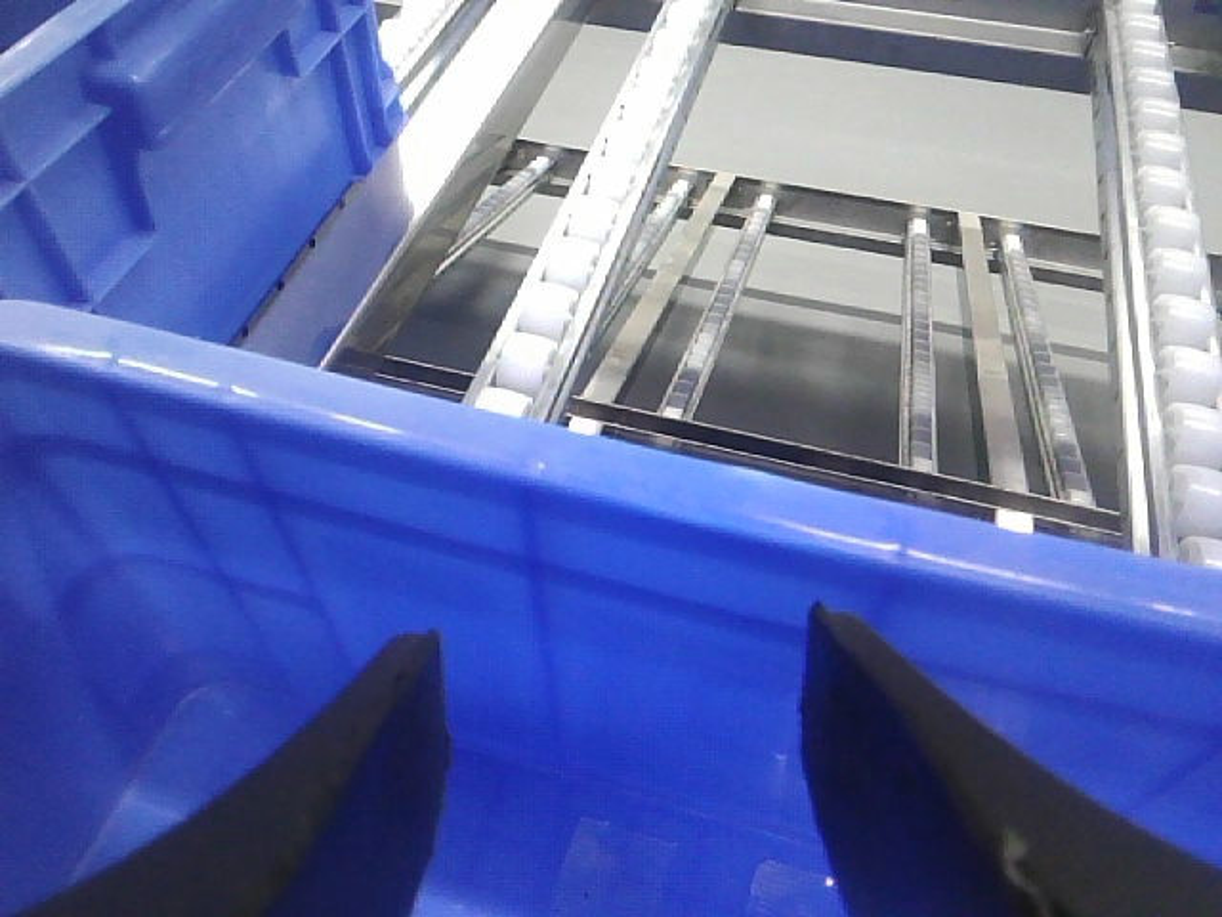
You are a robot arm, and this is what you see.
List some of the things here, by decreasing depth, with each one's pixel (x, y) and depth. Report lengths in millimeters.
metal roller conveyor: [1169, 356], 416 mm
metal roller conveyor: [535, 354], 411 mm
blue plastic bin: [165, 163], 342 mm
blue plastic bin: [203, 543], 242 mm

